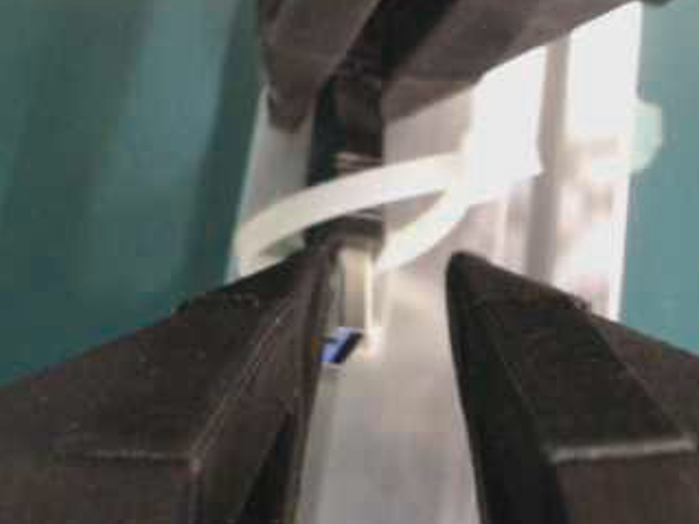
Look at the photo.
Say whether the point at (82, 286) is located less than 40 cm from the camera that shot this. yes
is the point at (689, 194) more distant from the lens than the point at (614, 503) yes
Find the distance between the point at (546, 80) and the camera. I'd estimate 23.5 cm.
